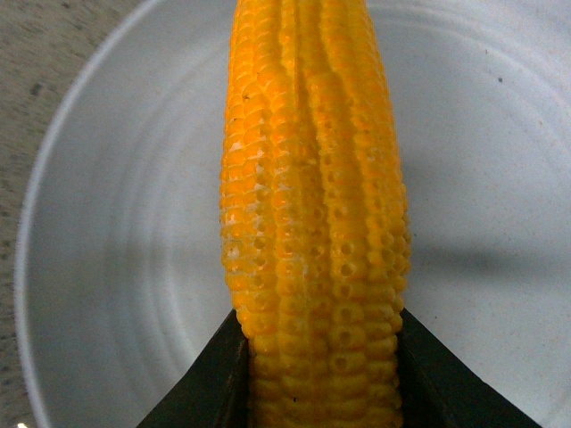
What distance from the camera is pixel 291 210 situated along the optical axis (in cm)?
7.4

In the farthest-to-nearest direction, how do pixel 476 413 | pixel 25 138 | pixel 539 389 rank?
pixel 25 138 > pixel 539 389 > pixel 476 413

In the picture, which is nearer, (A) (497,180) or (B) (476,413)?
(B) (476,413)

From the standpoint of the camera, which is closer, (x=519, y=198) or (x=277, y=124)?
(x=277, y=124)

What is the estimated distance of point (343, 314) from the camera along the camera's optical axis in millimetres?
72

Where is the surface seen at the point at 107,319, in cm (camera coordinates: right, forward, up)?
(-6.1, 12.0, -3.5)

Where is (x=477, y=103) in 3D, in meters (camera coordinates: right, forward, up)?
(0.070, 0.129, 0.042)

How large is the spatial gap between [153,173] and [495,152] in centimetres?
12.3

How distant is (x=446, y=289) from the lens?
0.402ft

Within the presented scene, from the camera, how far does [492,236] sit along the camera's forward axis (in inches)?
4.86

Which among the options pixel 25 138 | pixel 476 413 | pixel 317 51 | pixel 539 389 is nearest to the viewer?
pixel 476 413

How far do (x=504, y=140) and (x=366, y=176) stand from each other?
0.269 ft

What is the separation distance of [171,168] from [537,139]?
0.433ft

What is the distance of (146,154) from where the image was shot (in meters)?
0.126

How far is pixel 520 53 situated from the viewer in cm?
12.5

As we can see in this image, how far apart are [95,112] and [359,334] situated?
10.7 centimetres

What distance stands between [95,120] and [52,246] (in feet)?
0.142

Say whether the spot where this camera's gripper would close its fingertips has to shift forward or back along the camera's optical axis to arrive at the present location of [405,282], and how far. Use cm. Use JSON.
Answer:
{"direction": "back", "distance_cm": 2.1}

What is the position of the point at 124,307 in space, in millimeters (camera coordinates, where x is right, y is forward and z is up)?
(-56, 123, -31)

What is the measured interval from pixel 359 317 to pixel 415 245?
0.204 feet

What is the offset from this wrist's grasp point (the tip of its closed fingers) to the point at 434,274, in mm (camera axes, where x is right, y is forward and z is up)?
(44, 23, 3)

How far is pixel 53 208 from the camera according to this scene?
113 millimetres

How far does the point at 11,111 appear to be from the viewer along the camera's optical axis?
5.87 inches

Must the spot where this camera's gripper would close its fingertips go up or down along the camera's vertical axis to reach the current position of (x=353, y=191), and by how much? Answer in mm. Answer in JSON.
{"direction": "up", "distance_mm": 28}

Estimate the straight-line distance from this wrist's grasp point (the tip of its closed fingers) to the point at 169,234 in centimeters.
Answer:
6.0

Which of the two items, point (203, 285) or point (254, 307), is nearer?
point (254, 307)

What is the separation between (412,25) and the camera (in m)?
0.131
